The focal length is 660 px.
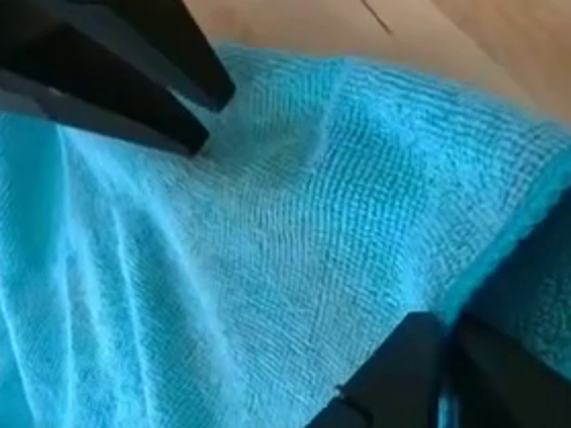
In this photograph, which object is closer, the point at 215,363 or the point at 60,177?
the point at 215,363

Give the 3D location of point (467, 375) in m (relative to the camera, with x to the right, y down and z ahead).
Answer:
(0.024, 0.022, 0.086)

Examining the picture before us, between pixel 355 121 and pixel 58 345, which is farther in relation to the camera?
pixel 58 345

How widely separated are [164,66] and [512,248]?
0.10 m

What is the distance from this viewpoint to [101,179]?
250 mm

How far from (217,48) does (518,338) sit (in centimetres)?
12.6

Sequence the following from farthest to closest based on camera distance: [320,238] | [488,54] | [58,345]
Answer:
[58,345] → [320,238] → [488,54]

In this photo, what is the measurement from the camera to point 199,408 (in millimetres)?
191

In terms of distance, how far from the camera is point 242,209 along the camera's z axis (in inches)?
7.09

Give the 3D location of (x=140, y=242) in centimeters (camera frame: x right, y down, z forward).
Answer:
(-4.6, 0.9, 22.2)

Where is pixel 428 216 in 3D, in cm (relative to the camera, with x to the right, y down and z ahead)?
(2.9, 0.0, 13.0)

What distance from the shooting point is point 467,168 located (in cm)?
12.0

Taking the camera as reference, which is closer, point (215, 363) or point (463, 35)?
point (463, 35)

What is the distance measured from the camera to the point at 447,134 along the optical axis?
0.406ft

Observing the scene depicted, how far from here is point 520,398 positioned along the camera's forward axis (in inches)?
2.78

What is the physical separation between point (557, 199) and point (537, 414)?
0.166 ft

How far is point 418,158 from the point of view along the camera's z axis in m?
0.13

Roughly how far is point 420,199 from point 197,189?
0.271 feet

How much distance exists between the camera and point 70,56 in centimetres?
18.7

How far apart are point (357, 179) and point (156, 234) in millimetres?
91

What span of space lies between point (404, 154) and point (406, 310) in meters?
0.03

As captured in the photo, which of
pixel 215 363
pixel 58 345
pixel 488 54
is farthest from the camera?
pixel 58 345

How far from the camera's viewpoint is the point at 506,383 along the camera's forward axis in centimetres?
7.5
